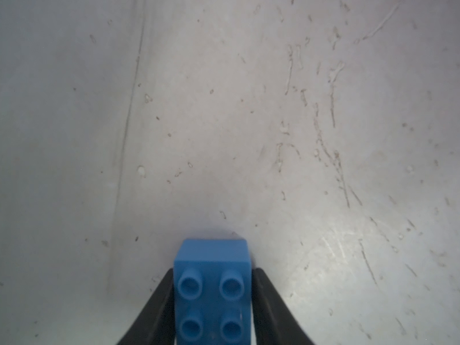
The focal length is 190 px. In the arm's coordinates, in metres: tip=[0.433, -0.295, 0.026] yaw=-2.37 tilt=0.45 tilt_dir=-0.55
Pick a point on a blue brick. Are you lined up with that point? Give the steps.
Blue brick: at (212, 267)
Spot straight below the gripper: (218, 279)
Error right in the image ≈ -0.001 m
Error up in the image ≈ 0.015 m
Image right, in the arm's axes = (cos(yaw), sin(yaw)) = (cos(-2.37), sin(-2.37)) = (-0.717, -0.697)
Image up, in the arm's axes = (-sin(yaw), cos(yaw)) = (0.697, -0.717)
Move = error right × image right + error up × image up = -0.001 × (-0.717, -0.697) + 0.015 × (0.697, -0.717) = (0.011, -0.010) m
Goal = tip + move = (0.433, -0.295) + (0.011, -0.010) = (0.444, -0.305) m
Length of the move = √(0.011² + (-0.010)²) = 0.015 m
Lined up (within 0.02 m)? 0.015 < 0.02, so yes
